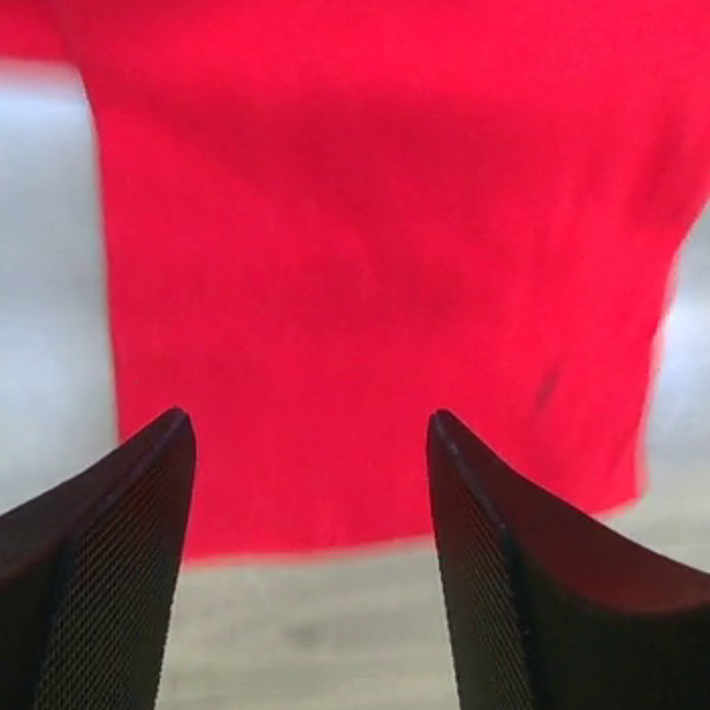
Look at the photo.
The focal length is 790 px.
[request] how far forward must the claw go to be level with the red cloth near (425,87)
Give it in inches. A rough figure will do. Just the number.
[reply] 4
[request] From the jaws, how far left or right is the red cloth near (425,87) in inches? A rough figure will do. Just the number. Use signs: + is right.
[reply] +1
